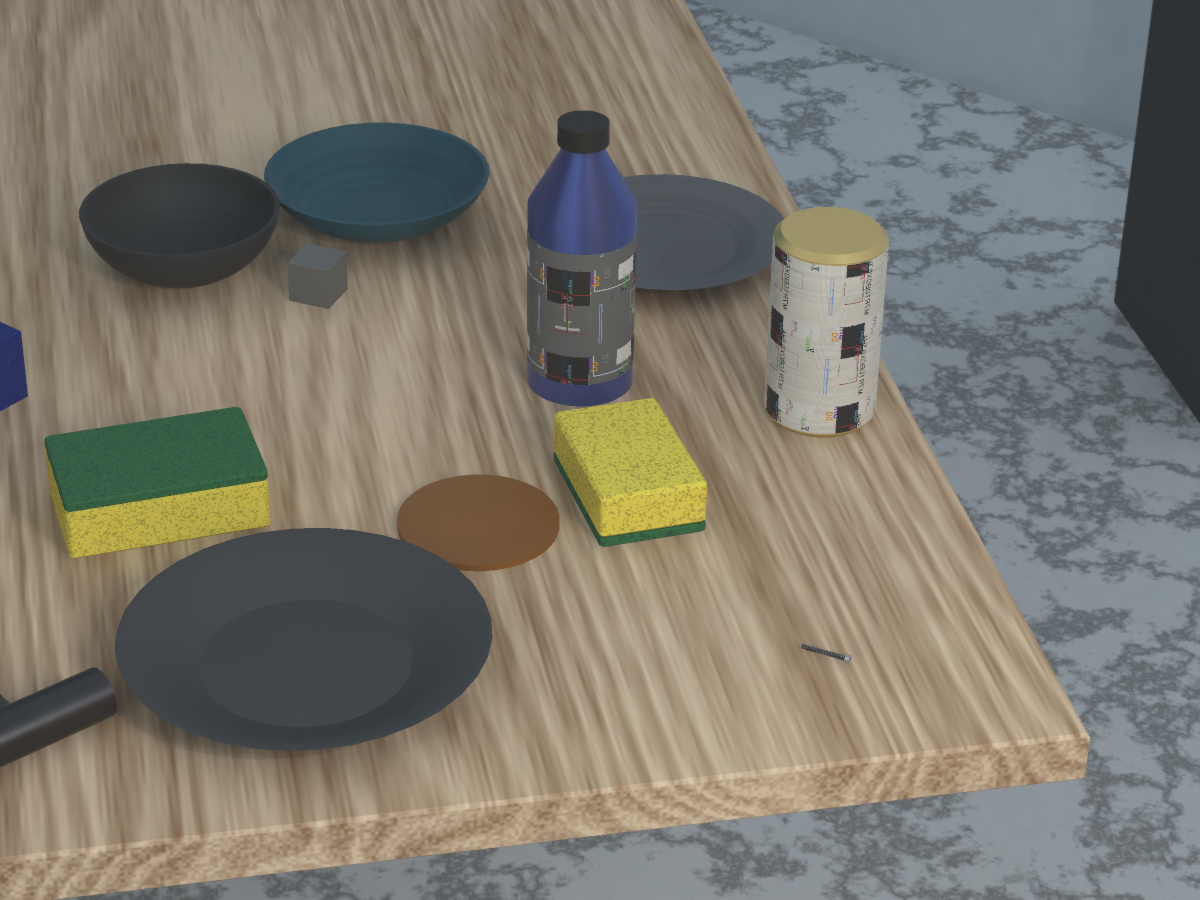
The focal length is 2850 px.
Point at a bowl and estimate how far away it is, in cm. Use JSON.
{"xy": [377, 180], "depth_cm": 192.5}
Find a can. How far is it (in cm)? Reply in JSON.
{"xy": [825, 321], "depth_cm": 162.2}
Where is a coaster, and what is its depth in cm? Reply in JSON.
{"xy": [480, 521], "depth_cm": 158.2}
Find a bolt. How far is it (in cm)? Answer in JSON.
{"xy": [827, 653], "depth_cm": 148.5}
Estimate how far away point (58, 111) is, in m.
2.019
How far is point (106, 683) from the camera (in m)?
1.419
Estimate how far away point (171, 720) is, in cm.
139.8
